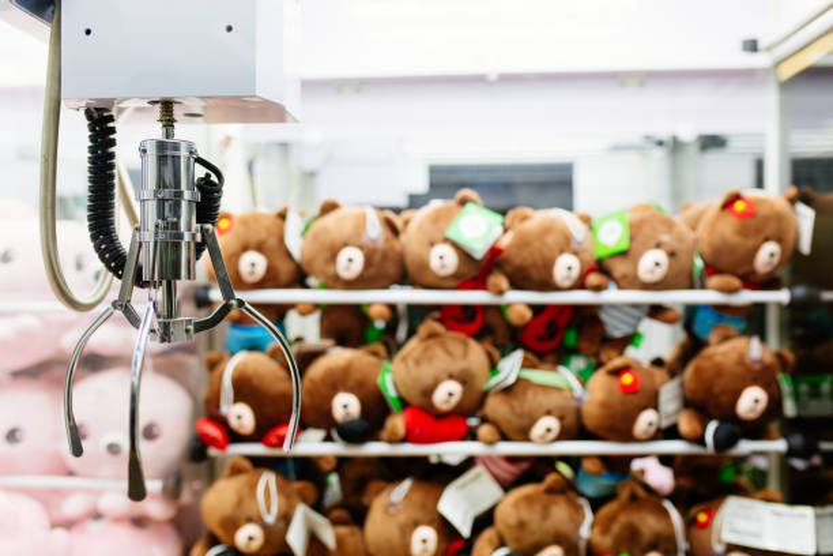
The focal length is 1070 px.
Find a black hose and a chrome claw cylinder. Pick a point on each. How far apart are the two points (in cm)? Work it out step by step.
Black hose: at (104, 192), depth ~ 95.5 cm
Chrome claw cylinder: at (168, 210), depth ~ 91.2 cm
Difference in the image plane ~ 7.0 cm
Depth difference = 95.5 - 91.2 = 4.3 cm
Distance = sqrt(difference in the image plane**2 + depth difference**2) = sqrt(7.0**2 + 4.3**2) = 8.2 cm
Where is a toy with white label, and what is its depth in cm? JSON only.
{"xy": [353, 267], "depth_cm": 158.3}
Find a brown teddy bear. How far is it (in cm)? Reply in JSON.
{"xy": [643, 271], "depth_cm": 157.6}
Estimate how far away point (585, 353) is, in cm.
167.7
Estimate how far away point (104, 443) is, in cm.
149.1
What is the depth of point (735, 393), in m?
1.57
